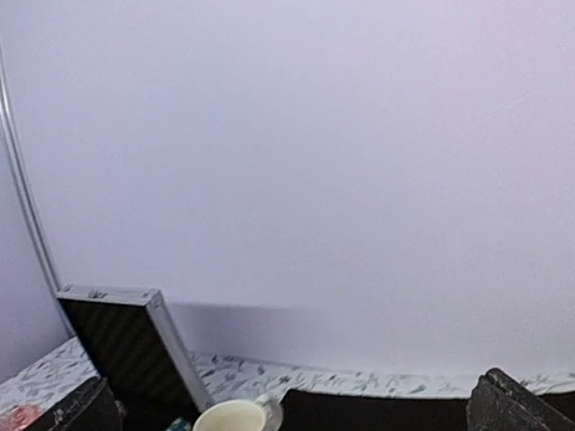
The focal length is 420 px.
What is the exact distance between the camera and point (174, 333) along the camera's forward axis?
1.675ft

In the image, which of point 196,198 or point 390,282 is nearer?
point 390,282

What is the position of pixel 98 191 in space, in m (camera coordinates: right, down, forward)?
(-0.370, -0.042, 0.775)

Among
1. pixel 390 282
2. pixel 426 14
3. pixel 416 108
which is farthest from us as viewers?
pixel 390 282

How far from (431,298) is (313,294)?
0.174m

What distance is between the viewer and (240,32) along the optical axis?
531 millimetres

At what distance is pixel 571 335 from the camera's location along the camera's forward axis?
1.508 feet

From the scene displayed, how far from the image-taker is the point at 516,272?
0.472m

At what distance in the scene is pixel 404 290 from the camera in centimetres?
55.0

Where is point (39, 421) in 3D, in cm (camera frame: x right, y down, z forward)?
(-5.2, 4.4, 7.2)

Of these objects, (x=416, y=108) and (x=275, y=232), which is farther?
(x=275, y=232)

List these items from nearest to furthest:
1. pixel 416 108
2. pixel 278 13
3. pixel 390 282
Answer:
1. pixel 416 108
2. pixel 278 13
3. pixel 390 282

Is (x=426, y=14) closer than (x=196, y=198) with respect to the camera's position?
Yes

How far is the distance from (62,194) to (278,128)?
562 mm

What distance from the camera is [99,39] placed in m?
0.649

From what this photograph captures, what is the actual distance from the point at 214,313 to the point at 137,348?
0.214 metres

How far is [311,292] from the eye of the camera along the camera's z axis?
0.619 m

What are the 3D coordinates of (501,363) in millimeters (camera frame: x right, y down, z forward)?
(297, 211, 520)

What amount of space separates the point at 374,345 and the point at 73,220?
2.184 ft

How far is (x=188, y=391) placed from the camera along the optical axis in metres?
0.539

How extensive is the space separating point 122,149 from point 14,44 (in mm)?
441

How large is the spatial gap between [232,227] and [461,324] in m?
0.363

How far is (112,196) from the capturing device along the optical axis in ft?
2.492
